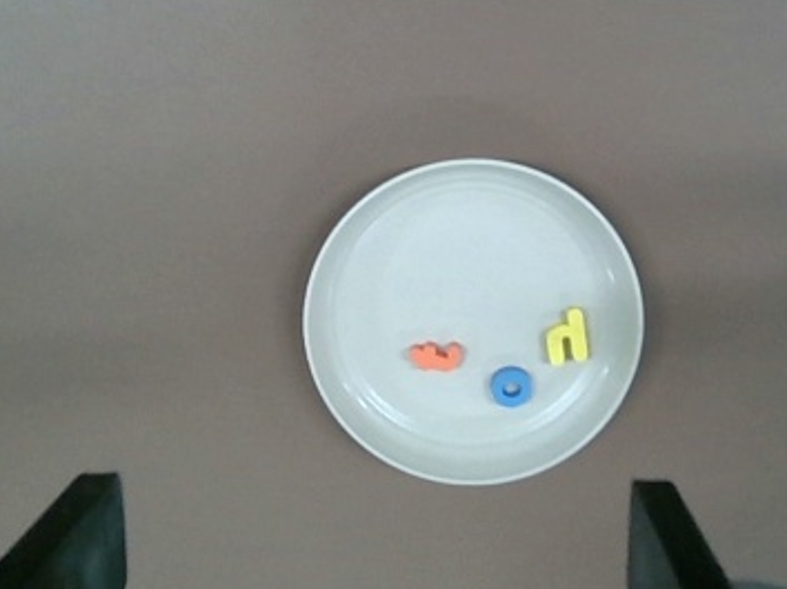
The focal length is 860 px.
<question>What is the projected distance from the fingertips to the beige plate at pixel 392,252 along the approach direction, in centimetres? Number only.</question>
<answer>35.1</answer>
